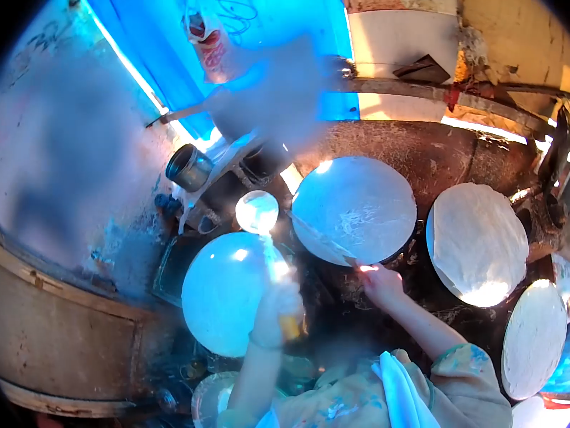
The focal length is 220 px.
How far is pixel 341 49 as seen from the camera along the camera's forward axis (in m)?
0.515

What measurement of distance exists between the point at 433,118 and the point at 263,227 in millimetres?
679

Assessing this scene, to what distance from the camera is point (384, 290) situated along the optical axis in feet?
1.283

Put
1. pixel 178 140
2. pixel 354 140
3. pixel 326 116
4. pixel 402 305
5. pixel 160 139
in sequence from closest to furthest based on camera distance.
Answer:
pixel 402 305
pixel 326 116
pixel 354 140
pixel 160 139
pixel 178 140

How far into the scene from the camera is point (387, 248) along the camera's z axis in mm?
519

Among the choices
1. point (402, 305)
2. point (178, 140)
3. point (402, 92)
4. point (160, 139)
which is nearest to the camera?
point (402, 305)

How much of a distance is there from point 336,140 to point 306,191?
1.055ft

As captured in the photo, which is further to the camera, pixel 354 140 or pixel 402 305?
pixel 354 140

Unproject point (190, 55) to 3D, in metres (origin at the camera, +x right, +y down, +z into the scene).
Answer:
(-0.347, -0.581, 0.589)

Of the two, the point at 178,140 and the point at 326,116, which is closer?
the point at 326,116

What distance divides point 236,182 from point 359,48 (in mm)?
607

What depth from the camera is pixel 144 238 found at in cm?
91.4

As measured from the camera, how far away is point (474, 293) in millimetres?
369

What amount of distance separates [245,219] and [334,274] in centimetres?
59.8

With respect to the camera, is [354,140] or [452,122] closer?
[452,122]

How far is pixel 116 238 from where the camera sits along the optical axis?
75.4 cm

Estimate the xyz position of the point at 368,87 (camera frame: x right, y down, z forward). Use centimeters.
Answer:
(24.8, -39.1, 55.2)

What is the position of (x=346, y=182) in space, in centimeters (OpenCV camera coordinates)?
(18.6, -9.7, 64.7)

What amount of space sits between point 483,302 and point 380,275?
0.328 m

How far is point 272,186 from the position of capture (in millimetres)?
880

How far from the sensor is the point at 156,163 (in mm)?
940

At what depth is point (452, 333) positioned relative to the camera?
0.866 feet

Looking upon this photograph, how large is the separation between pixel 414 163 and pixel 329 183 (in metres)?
0.447
